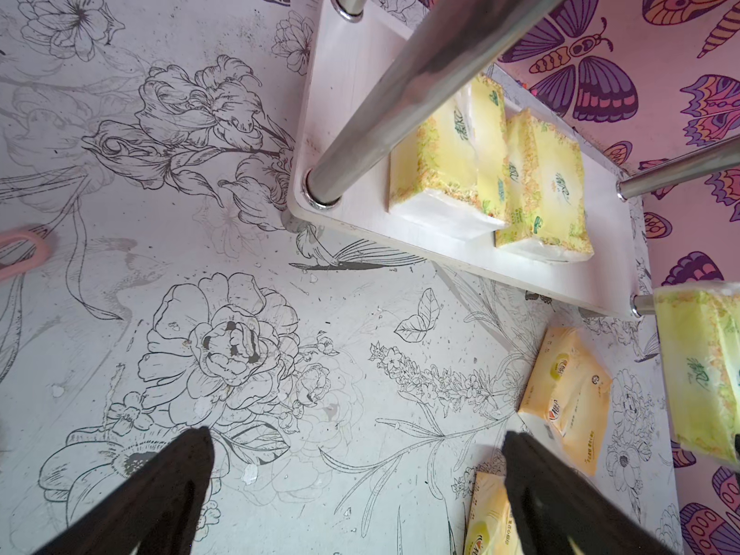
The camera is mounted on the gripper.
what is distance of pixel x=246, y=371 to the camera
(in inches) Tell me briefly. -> The z-distance from the camera to pixel x=246, y=371 is 9.0in.
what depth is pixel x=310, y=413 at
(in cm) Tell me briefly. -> Measured from the camera, pixel x=310, y=413 is 24.8cm away.
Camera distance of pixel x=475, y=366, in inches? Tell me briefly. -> Pixel x=475, y=366 has a depth from the camera of 13.7in.
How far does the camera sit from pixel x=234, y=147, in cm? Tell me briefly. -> In this image, the depth of pixel x=234, y=147 is roughly 25.0cm.
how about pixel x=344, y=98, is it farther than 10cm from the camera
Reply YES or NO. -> YES
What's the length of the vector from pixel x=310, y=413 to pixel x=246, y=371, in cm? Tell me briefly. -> The 3D distance between pixel x=310, y=413 and pixel x=246, y=371 comes to 6.0cm.
